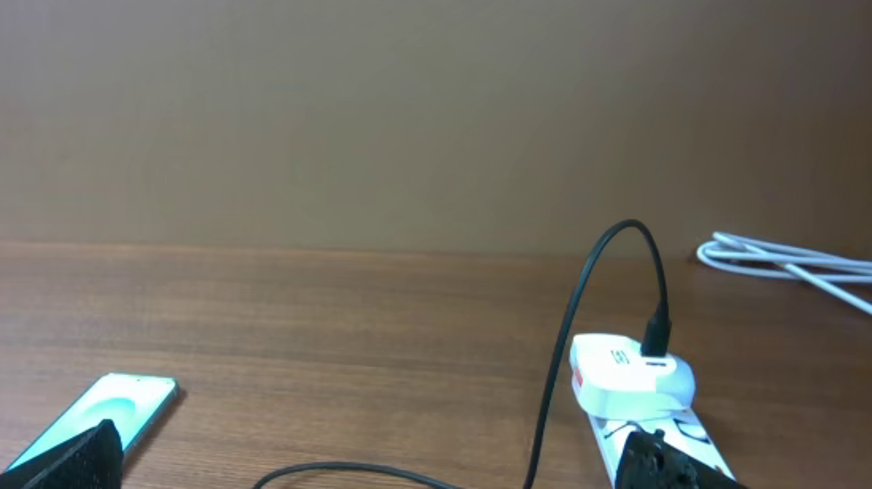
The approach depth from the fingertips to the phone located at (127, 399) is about 232mm.
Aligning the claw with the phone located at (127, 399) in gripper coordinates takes 183mm to the left and 178mm down.
